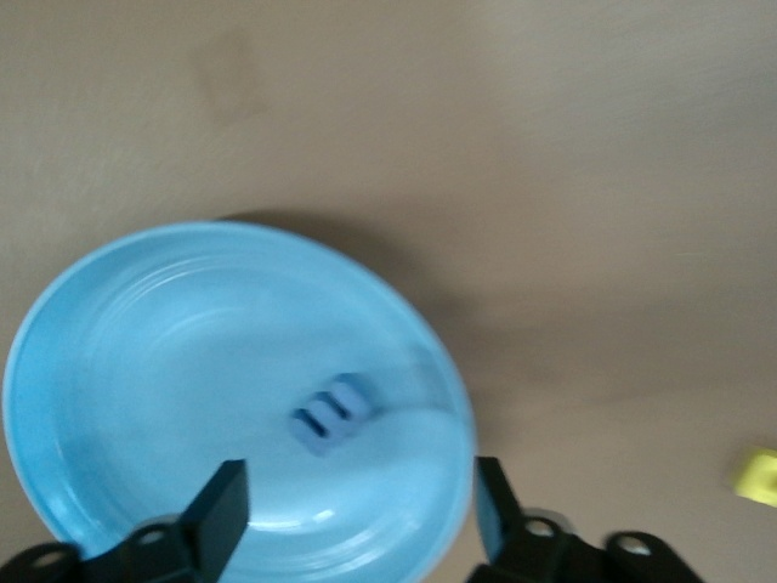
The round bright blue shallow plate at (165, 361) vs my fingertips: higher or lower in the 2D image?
Higher.

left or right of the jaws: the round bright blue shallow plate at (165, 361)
Left.

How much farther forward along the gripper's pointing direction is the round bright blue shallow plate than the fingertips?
1.9 inches.

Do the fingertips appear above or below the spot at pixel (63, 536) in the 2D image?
Above.

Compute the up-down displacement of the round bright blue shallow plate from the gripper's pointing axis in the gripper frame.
1.2 inches up.

